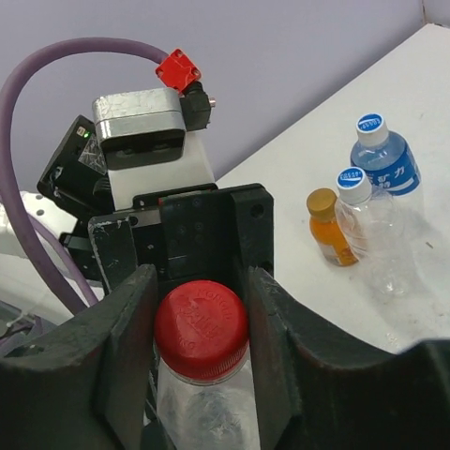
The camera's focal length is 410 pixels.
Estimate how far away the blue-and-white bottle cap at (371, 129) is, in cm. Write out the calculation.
Real span ≈ 3.5 cm
Opposite edges: (368, 115), (376, 146)
Span in the image = √((376 - 368)² + (146 - 115)²) = 32 px
Distance from the camera = focal length · real span / span in the image = 410 · 3.5 / 32 = 44.8 cm
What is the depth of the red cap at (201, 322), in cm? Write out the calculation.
Real span ≈ 3.2 cm
Opposite edges: (201, 280), (201, 380)
Span in the image = 380 - 280 = 100 px
Distance from the camera = focal length · real span / span in the image = 410 · 3.2 / 100 = 13.1 cm
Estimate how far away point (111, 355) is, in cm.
7.6
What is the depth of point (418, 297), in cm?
51.1
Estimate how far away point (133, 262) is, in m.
0.215
